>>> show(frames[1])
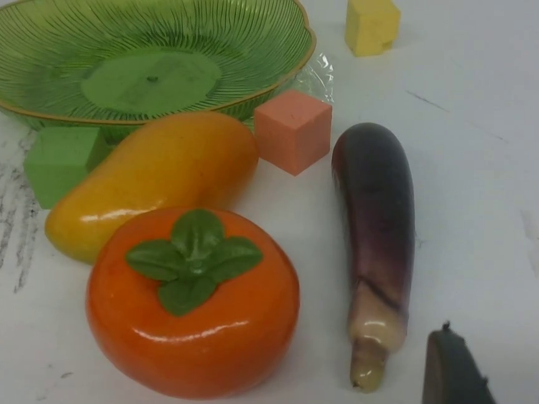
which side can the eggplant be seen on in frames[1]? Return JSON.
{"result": "right"}
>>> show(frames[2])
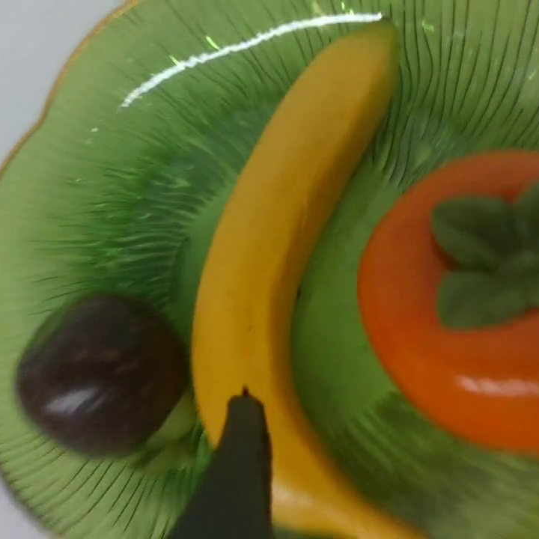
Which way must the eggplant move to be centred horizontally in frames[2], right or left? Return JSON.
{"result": "right"}
